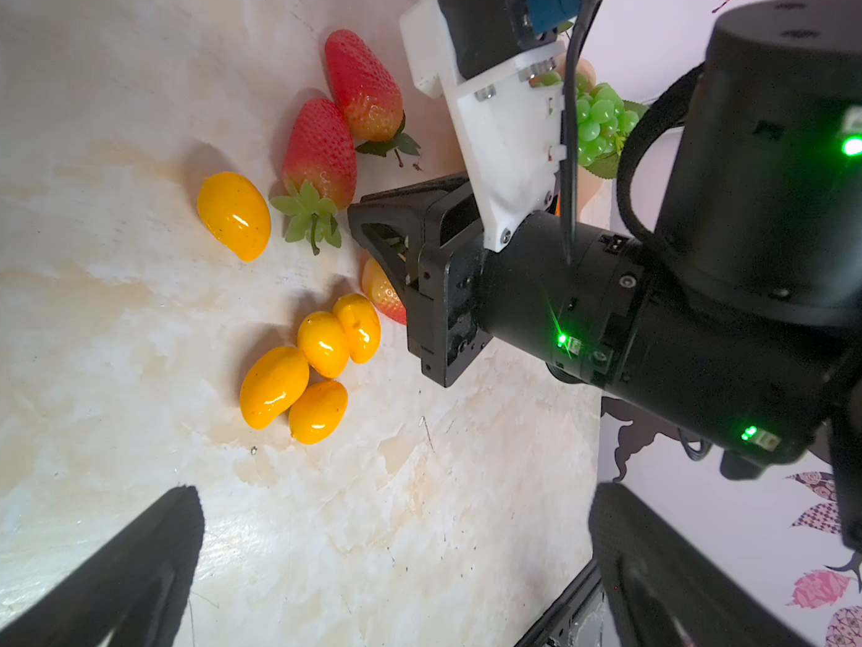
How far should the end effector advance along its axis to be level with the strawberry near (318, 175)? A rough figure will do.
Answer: 6 in along the approach axis.
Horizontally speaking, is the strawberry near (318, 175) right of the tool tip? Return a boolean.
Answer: False
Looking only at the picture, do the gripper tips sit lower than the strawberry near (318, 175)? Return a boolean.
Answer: True.
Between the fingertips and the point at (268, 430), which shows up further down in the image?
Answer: The fingertips are further down in the image.
